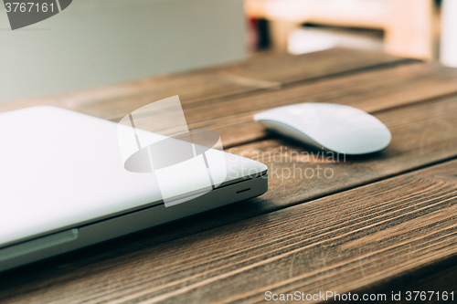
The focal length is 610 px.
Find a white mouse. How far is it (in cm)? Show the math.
Pixel: (329, 127)
Endpoints: (256, 114), (389, 138)
Apparent span = √((389 − 256)² + (138 − 114)²) = 135 px
Physical span ≈ 10.3 cm
Depth = focal length × physical span ÷ apparent span = 610 × 10.3 ÷ 135 = 46.5 cm
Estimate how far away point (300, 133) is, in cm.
46.4
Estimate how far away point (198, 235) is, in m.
0.364
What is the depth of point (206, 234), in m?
0.364
